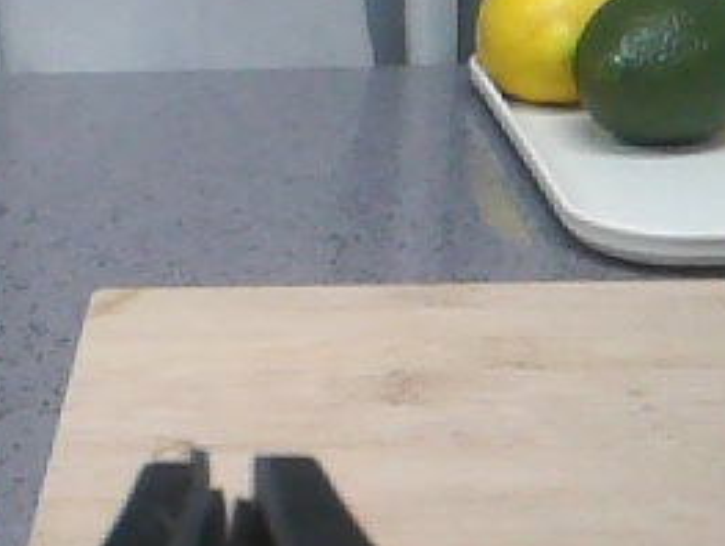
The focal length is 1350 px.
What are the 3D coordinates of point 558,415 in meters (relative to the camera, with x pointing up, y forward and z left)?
(-0.032, 0.317, -0.044)

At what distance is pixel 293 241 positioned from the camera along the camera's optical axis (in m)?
0.458

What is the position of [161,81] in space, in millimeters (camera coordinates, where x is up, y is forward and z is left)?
(95, 662, 100)

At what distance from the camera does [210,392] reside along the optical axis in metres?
0.319

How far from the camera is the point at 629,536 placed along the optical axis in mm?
272

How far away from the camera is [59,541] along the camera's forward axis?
26.2 cm

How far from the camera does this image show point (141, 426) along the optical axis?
11.95 inches

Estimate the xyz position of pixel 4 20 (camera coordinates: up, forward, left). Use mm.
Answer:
(126, 658, 179)

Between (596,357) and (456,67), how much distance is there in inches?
14.54

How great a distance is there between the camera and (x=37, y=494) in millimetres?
303

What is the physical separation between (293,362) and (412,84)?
0.349 m

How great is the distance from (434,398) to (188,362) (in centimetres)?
6.1

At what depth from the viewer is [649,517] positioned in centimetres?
28.0

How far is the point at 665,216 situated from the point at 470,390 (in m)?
0.180

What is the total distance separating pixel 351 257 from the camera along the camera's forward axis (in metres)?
0.446

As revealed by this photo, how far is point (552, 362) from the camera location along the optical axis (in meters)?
0.342

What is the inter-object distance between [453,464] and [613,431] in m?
0.040
